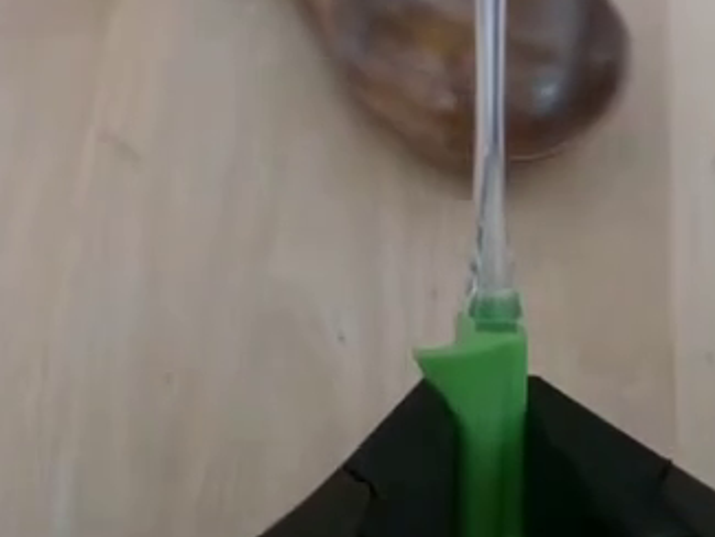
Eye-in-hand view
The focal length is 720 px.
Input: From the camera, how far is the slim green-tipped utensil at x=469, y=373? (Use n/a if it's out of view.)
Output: approx. 0.087 m
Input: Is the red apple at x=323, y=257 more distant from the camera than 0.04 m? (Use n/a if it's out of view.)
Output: n/a
